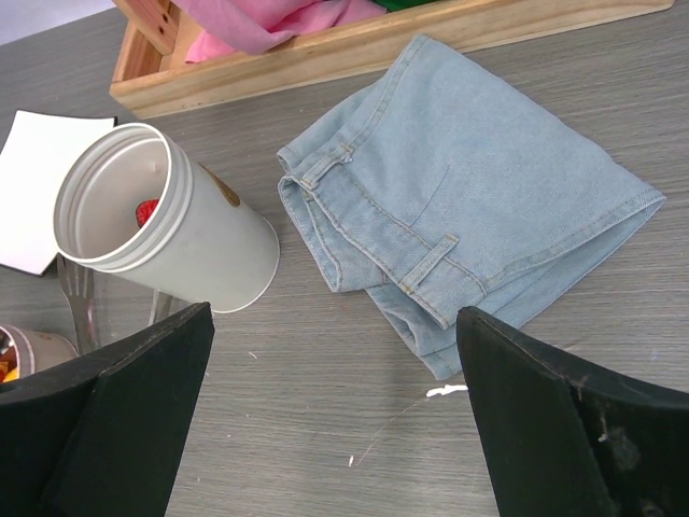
Which way must you shift to be aligned with the denim cloth at pixel <438, 194>: left or right?
right
Tell me the sideways offset of the brown oval label at pixel <228, 193> relative to the end effector. Measure in centimeters. Number only. Positive means left.
9
Along the approach axis only, how far from the fingertips to the brown oval label at pixel <228, 193>? Measure in centimeters. Number only.
18
